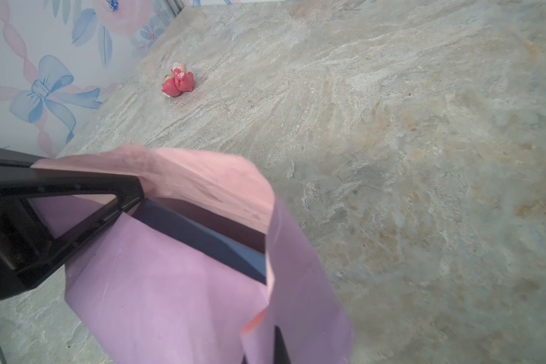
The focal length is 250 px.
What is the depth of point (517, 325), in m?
0.18
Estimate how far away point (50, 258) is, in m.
0.14
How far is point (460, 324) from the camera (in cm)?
18.9
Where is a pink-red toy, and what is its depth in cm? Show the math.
Position in the image: (177, 84)
Edges: (164, 79), (193, 79)
Size in pixels = 193 − 164 = 29 px
Real size ≈ 4.9 cm
Distance from the camera = focal length × real size / size in pixels = 250 × 4.9 / 29 = 42.2 cm
